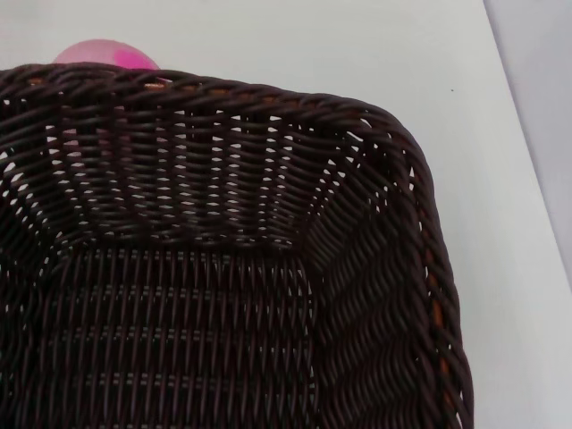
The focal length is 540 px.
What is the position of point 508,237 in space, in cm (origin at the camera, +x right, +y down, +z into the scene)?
(13.8, 1.4, 34.6)

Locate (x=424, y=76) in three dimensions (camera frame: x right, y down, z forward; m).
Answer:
(0.097, -0.103, 0.402)

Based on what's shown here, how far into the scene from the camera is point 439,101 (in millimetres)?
393

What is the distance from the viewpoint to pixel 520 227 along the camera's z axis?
35.2 cm

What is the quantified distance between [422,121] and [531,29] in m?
0.110

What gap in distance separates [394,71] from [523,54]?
0.099 m

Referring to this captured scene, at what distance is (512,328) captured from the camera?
315 millimetres

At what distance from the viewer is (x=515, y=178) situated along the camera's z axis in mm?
373

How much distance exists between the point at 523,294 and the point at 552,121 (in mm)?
123

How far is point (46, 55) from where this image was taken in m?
0.333

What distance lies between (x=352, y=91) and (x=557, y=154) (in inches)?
5.57

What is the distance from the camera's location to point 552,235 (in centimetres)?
35.5

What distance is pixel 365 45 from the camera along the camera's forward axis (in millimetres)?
401

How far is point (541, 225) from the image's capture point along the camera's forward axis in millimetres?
357

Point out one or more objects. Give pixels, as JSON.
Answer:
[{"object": "empty basket", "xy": [224, 269]}, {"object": "peach", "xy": [103, 53]}]
